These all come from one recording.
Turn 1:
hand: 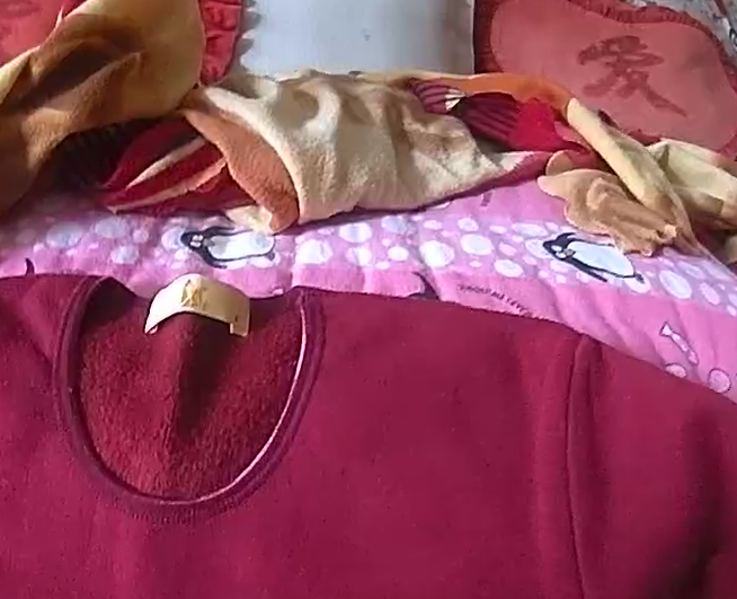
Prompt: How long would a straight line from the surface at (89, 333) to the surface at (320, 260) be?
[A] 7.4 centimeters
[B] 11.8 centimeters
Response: [B] 11.8 centimeters

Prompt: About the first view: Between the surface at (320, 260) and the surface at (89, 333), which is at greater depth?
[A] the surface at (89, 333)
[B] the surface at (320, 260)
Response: [B] the surface at (320, 260)

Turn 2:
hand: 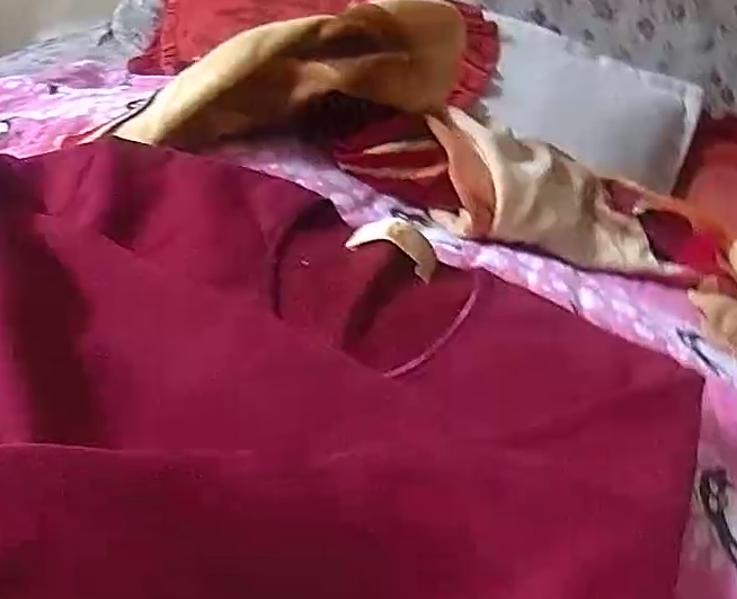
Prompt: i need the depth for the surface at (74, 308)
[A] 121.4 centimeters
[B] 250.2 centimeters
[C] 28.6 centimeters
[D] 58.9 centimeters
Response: [C] 28.6 centimeters

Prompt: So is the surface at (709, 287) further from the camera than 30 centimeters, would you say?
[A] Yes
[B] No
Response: [A] Yes

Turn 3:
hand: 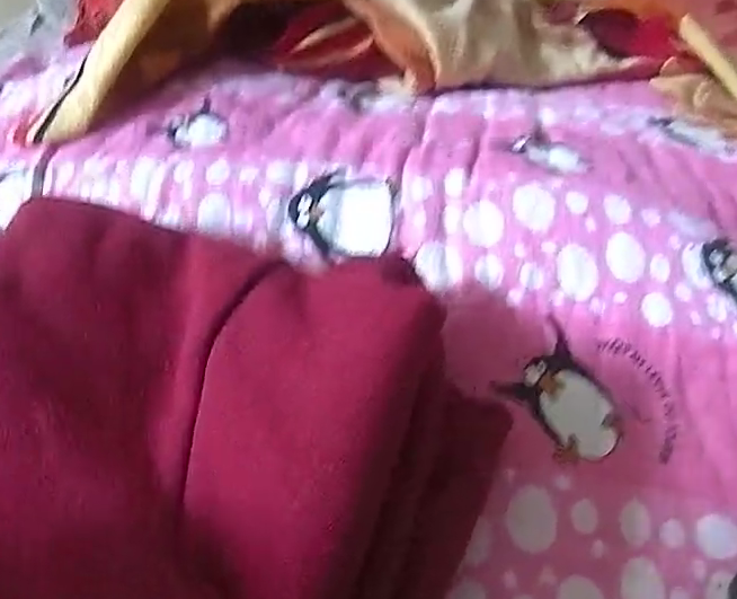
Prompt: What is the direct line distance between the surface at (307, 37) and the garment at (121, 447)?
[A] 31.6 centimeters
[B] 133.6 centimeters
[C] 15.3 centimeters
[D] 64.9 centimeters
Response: [A] 31.6 centimeters

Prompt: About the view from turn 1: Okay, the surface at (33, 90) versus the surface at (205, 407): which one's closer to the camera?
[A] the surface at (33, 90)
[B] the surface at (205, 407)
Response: [B] the surface at (205, 407)

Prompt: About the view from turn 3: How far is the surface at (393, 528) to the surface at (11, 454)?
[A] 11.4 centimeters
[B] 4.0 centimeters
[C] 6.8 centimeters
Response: [A] 11.4 centimeters

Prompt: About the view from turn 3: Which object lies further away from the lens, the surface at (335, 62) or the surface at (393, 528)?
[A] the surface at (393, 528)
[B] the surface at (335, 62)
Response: [B] the surface at (335, 62)

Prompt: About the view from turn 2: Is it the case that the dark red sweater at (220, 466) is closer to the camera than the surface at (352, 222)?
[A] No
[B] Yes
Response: [B] Yes

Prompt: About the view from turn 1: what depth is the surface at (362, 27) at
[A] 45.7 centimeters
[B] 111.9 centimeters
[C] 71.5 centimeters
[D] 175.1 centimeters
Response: [C] 71.5 centimeters

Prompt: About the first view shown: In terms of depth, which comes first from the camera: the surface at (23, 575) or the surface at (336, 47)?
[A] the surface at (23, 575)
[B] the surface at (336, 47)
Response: [A] the surface at (23, 575)

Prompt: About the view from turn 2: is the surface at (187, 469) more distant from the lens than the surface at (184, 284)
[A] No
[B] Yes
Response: [A] No

